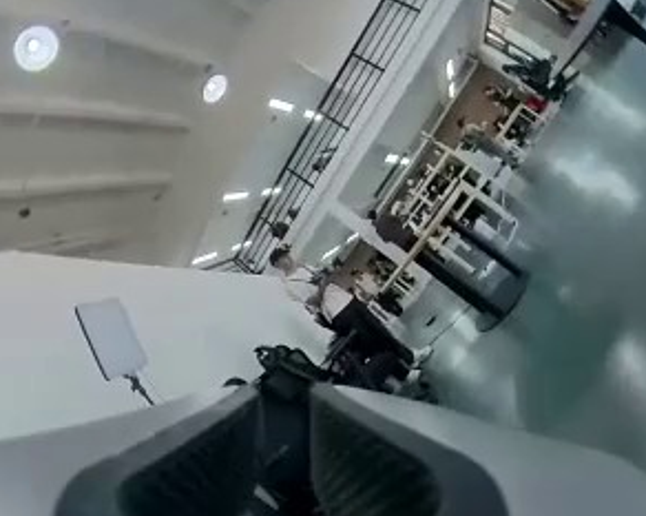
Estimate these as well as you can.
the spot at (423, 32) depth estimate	5.34 meters
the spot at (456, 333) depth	3.02 meters
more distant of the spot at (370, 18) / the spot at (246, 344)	the spot at (370, 18)
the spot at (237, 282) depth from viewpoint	4.83 meters
